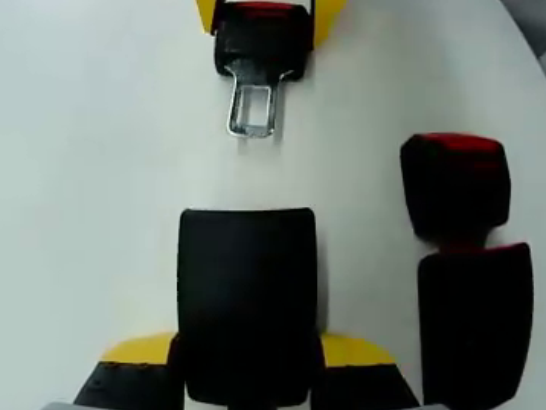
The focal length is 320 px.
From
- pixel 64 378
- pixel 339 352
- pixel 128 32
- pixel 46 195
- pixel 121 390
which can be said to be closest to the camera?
pixel 121 390

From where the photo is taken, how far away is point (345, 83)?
0.165 m

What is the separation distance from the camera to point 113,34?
179mm

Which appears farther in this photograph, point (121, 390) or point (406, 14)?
point (406, 14)

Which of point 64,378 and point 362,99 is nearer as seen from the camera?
point 64,378

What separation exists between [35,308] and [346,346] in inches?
5.80

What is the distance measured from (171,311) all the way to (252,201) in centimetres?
6.1

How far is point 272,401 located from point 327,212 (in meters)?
0.083

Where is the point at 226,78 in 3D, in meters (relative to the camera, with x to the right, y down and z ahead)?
(-0.025, -0.069, 0.165)

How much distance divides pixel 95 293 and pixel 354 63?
184 millimetres

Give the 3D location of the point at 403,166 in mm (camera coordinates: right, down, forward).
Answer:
(63, -17, 145)

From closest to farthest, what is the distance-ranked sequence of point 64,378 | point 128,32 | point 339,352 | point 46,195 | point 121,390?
point 121,390
point 339,352
point 64,378
point 46,195
point 128,32

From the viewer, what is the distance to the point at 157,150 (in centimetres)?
15.2

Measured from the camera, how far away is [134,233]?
0.140 m

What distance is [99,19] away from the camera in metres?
0.185

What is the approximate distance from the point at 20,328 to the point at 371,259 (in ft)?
0.592

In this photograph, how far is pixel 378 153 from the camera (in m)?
0.153

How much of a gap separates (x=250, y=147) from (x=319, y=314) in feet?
0.274

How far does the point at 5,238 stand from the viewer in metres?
0.136

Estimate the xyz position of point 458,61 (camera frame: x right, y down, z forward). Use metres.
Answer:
(0.126, -0.092, 0.174)

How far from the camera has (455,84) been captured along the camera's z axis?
0.550ft

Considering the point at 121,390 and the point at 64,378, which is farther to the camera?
the point at 64,378

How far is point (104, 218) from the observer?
142 millimetres
